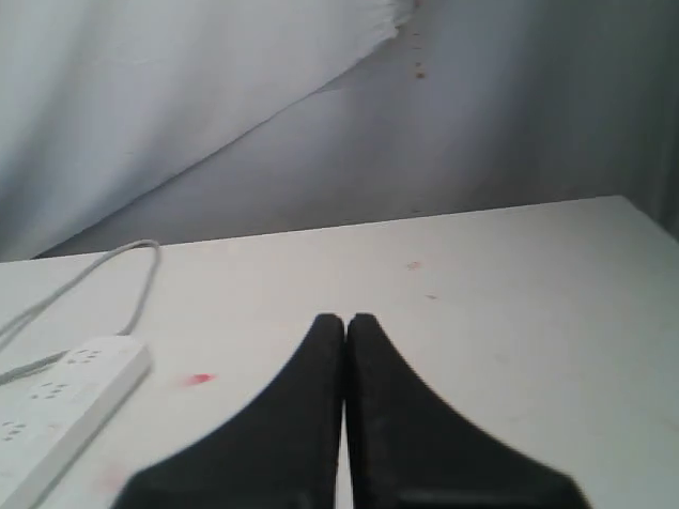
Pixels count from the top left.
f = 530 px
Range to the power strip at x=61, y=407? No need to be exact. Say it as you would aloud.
four hundred eight millimetres
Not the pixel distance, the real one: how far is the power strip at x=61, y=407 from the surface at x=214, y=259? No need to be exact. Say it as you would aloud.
two hundred ninety-eight millimetres
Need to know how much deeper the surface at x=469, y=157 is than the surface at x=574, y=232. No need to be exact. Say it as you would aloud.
three hundred twenty-six millimetres
